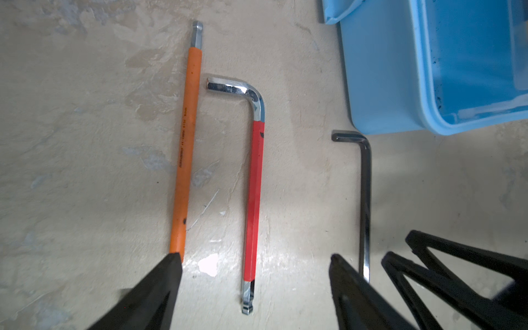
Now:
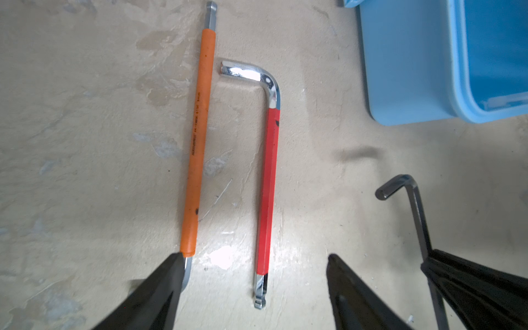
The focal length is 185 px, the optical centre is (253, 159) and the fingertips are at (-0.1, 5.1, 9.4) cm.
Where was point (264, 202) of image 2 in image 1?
[250, 209]
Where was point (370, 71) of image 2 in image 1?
[351, 83]
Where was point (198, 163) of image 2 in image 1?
[186, 174]
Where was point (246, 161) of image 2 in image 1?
[233, 172]
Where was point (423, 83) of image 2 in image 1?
[396, 97]
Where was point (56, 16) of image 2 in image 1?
[47, 37]
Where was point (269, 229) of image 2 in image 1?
[256, 235]
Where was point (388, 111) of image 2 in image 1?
[368, 121]
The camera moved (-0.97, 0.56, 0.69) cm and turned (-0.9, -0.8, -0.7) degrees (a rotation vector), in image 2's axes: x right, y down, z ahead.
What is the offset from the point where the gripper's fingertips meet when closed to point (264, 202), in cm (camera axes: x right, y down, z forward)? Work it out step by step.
Match in image 1: (250, 209)
Lens distortion: small
Without the rotation = (250, 209) rotated by (0.9, 0.8, 0.7) degrees = (252, 206)
Shift in x = 252 - 264 = -12 px
Pixels from centre = 252 - 253 = -1 px
Depth = (focal length * move right - pixels from centre * move ahead) / shift = (185 * (-0.97) - (-1) * 0.69) / (-12) = (-179.45 - (-0.69)) / (-12) = -178.76 / (-12) = 14.9 cm
Right of the camera ≈ 0.8 cm
Down from the camera ≈ 3.2 cm
Offset = (right, down, depth) - fingertips = (0.8, 3.2, 14.9) - (-0.1, 5.1, 9.4) = (0.9, -1.9, 5.5) cm
Between the fingers? no
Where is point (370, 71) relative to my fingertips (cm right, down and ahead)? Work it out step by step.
Match in image 1: (351, 83)
Lens distortion: small
Without the rotation = (351, 83) rotated by (0.9, 0.8, 0.7) degrees = (356, 80)
Shift in x = 356 - 370 = -14 px
Pixels from centre = 356 - 253 = 103 px
Depth = (focal length * move right - pixels from centre * move ahead) / shift = (185 * (-0.97) - 103 * 0.69) / (-14) = (-179.45 - 71.07) / (-14) = -250.52 / (-14) = 17.9 cm
Right of the camera ≈ 11.4 cm
Down from the camera ≈ -8.0 cm
Offset = (right, down, depth) - fingertips = (11.4, -8.0, 17.9) - (-0.1, 5.1, 9.4) = (11.5, -13.1, 8.5) cm
Between the fingers? no
